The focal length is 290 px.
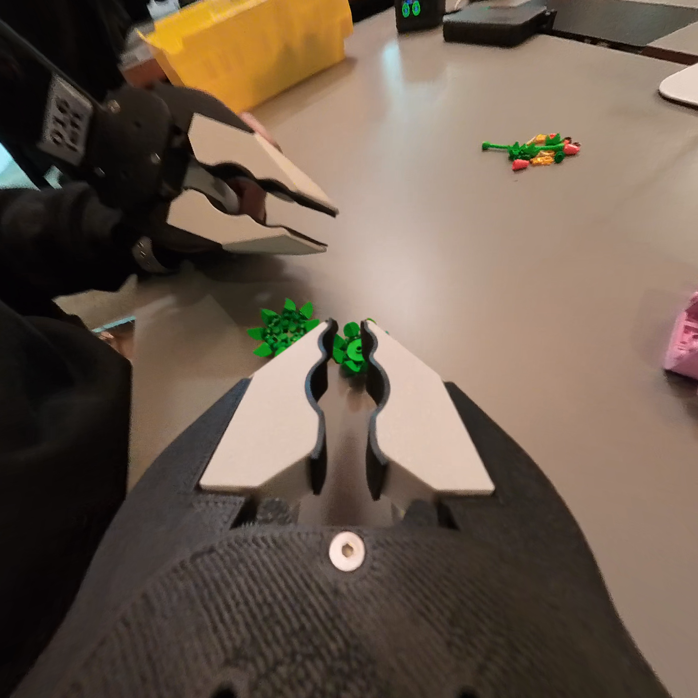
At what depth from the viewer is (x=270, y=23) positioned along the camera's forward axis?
1.377 feet

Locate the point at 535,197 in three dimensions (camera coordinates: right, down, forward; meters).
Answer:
(0.151, -0.123, 0.238)

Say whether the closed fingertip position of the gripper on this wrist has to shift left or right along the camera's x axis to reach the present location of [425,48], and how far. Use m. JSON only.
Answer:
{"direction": "right", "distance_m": 0.118}

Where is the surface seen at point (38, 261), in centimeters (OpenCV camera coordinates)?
(-28.0, -7.9, 26.4)

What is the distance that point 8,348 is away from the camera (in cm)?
18.5

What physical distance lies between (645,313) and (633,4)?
0.508 metres

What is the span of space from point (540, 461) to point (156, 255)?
0.327 meters

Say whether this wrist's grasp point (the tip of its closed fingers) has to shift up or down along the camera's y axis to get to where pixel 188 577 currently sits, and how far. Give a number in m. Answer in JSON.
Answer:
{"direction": "down", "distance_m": 0.051}

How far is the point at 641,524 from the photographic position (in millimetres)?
124

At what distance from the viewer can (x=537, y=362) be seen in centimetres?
16.9

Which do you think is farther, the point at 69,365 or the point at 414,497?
the point at 69,365

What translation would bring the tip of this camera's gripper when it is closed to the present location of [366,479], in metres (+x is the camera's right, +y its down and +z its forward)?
(0.009, 0.084, 0.004)

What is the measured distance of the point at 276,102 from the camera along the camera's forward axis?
0.474 meters

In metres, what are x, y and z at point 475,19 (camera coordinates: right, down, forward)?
(0.177, -0.460, 0.409)

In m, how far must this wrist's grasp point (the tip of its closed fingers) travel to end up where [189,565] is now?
0.119

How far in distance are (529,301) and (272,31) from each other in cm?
54.4

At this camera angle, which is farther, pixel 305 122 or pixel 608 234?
pixel 305 122

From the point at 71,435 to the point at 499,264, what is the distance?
1.014 ft

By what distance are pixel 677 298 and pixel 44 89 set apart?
1.177ft

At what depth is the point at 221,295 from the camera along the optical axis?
10.20 inches

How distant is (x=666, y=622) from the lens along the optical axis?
10.9 centimetres

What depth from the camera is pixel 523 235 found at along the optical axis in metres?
0.220

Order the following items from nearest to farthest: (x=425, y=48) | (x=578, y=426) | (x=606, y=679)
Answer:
(x=606, y=679) < (x=578, y=426) < (x=425, y=48)

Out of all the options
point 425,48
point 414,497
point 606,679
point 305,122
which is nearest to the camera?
point 606,679

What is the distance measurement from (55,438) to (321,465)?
20.2cm

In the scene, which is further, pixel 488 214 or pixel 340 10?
pixel 340 10

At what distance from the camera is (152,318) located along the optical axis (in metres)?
0.263
